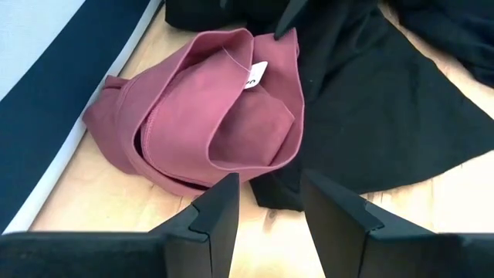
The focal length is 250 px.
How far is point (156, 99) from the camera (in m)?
0.154
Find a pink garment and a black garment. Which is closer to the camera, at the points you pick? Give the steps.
Pink garment: at (184, 127), depth ≈ 14.5 cm
Black garment: at (453, 23), depth ≈ 25.0 cm
Comparison: 14.5 < 25.0
Closer to the camera: pink garment
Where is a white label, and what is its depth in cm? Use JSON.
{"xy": [258, 68], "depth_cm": 19.1}
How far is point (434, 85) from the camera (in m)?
0.239
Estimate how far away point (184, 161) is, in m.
0.145
